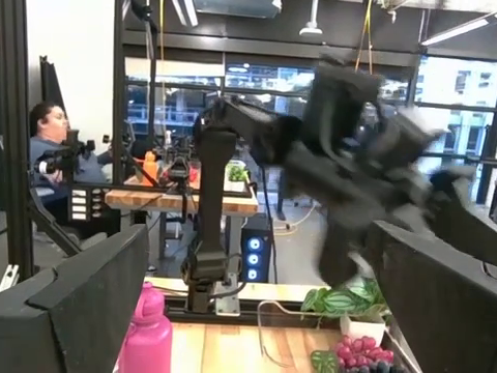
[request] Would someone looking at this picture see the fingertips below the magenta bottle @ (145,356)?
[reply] No.
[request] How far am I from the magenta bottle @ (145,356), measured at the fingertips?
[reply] Close to 398 mm.
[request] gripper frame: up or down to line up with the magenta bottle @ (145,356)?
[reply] Move down.
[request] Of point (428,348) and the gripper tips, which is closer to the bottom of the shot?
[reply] Point (428,348) is closer to the bottom edge than the gripper tips.
